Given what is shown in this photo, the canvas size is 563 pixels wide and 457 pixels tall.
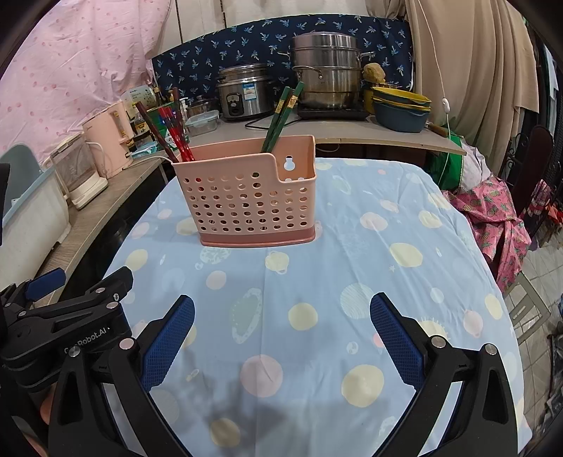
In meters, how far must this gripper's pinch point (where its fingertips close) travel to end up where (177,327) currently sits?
0.067

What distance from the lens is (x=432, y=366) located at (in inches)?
1.90

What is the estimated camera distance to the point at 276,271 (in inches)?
11.43

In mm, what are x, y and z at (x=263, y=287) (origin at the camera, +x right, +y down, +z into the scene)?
(-25, 65, 275)

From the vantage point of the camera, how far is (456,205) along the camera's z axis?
0.664m

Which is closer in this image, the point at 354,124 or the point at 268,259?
the point at 268,259

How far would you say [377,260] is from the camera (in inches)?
11.27

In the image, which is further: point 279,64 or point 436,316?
point 279,64

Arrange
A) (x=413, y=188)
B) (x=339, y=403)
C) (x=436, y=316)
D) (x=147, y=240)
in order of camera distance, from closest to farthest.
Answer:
(x=339, y=403) < (x=436, y=316) < (x=147, y=240) < (x=413, y=188)

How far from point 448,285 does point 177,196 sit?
21.63 inches

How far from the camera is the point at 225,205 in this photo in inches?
11.04

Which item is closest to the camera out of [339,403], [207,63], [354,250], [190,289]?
[339,403]

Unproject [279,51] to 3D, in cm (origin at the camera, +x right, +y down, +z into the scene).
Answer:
(-1.8, -93.4, 80.4)

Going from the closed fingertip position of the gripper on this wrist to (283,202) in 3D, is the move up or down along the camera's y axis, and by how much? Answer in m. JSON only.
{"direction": "up", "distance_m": 0.080}

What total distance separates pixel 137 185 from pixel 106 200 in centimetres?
10.3

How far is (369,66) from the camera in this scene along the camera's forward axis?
0.657 metres

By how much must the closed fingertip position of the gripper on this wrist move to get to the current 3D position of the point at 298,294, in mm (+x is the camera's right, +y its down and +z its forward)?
(18, 36, 133)

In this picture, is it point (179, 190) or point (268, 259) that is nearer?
point (268, 259)

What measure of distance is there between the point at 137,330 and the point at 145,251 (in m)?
0.154

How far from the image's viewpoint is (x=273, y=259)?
307 mm

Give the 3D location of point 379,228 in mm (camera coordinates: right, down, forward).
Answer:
(158, -13, 332)

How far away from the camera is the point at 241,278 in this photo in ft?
0.942

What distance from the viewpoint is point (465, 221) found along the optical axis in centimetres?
33.1

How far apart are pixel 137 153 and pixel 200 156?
62.2cm

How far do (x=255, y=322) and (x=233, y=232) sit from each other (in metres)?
0.136

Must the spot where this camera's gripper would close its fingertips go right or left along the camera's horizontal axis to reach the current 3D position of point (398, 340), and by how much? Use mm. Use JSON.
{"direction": "right", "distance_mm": 45}

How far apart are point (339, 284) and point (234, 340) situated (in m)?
0.146
